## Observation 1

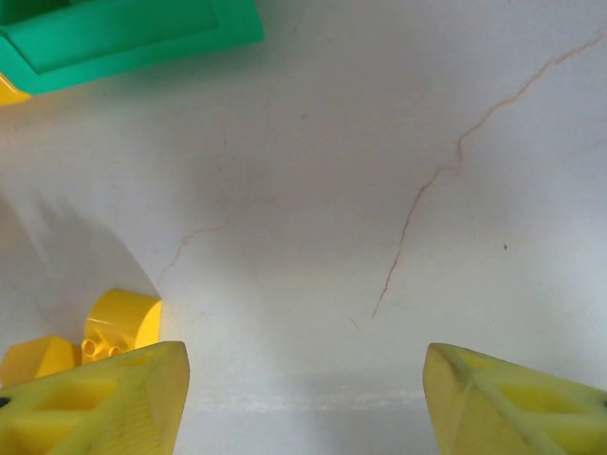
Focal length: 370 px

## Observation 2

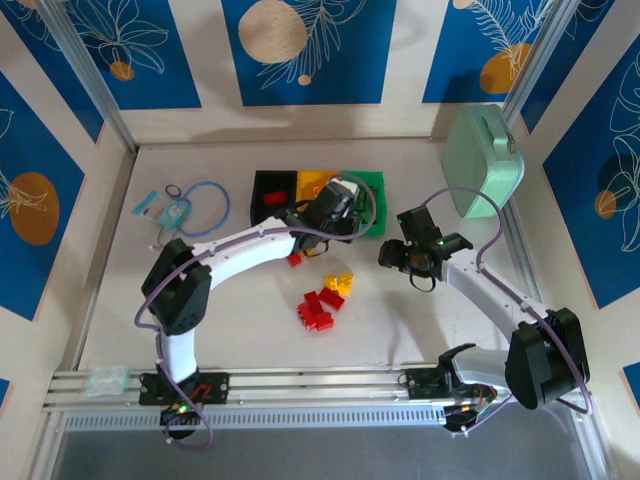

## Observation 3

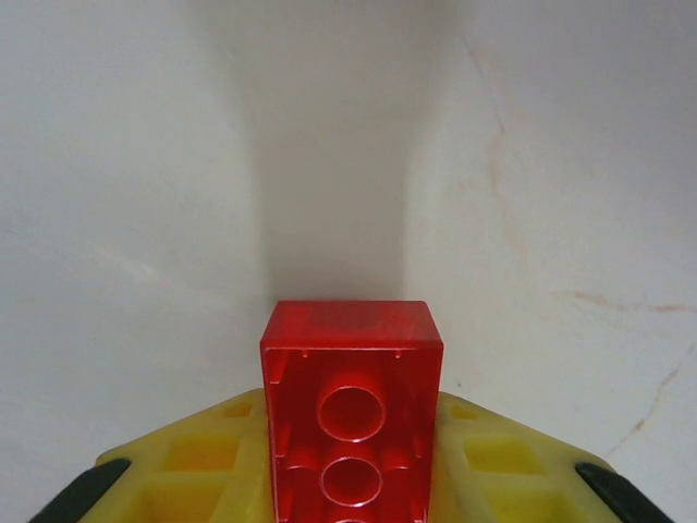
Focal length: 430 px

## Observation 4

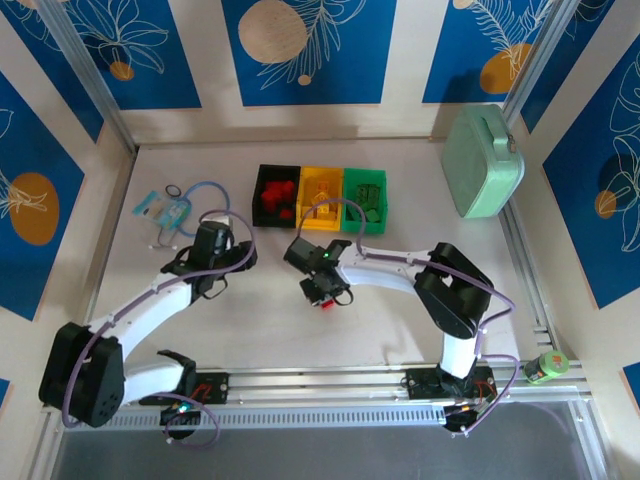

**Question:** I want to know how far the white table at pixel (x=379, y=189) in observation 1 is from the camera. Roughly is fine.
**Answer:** About 17 centimetres

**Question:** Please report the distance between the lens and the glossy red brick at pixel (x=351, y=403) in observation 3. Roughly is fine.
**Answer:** About 8 centimetres

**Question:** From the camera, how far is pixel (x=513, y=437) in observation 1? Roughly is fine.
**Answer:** About 6 centimetres

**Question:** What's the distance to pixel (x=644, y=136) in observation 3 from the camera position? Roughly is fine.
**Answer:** About 10 centimetres

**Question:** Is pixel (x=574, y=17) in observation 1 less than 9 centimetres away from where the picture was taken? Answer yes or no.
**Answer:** No

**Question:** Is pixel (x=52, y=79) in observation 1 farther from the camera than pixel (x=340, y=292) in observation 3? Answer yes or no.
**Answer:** Yes

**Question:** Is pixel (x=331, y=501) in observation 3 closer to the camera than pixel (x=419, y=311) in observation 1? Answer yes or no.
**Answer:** Yes

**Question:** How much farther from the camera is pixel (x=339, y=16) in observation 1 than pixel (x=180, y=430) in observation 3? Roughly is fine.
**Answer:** 10 centimetres

